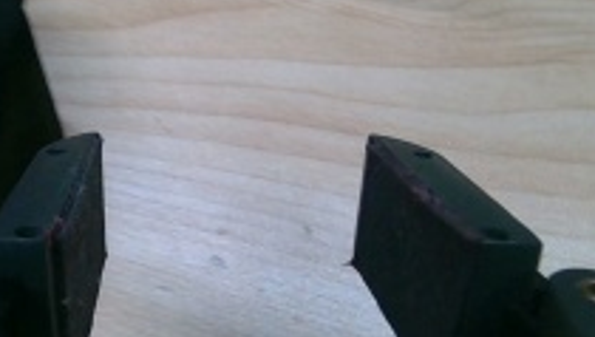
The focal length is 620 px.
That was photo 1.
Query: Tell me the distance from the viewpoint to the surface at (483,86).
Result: 17.4 centimeters
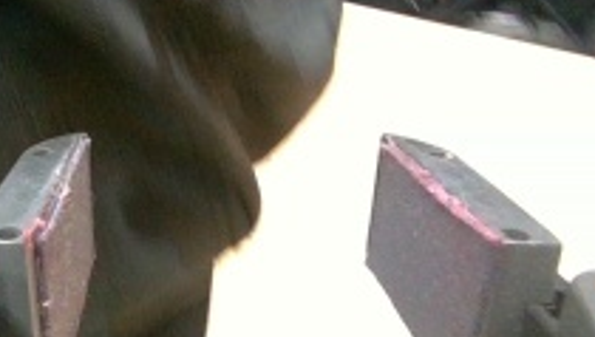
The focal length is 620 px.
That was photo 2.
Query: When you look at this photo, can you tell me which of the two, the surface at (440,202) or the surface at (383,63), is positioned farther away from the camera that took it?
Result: the surface at (383,63)
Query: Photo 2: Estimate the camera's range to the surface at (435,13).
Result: 192.4 centimeters
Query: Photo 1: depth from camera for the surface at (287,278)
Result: 14.0 centimeters
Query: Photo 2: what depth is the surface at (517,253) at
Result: 7.7 centimeters
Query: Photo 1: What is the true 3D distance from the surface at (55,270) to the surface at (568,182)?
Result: 12.7 centimeters
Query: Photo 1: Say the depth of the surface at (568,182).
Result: 15.8 centimeters
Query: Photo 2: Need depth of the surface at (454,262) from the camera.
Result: 8.5 centimeters
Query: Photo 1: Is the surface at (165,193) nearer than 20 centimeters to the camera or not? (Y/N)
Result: Y
